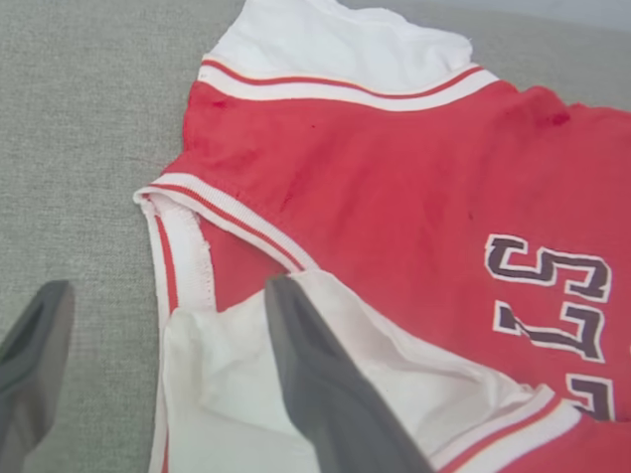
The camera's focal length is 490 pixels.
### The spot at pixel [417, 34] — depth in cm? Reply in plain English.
It's about 32.8 centimeters away.

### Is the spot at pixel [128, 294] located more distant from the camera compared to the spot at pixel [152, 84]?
Nope.

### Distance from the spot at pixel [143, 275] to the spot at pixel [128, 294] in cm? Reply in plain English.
Just about 1.0 centimeters.

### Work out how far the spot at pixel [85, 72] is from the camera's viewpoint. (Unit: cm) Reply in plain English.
The depth is 23.9 centimeters.

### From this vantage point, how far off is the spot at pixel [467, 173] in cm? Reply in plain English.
About 26.3 centimeters.

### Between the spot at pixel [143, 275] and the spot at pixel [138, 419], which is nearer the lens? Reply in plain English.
The spot at pixel [138, 419], it seems.

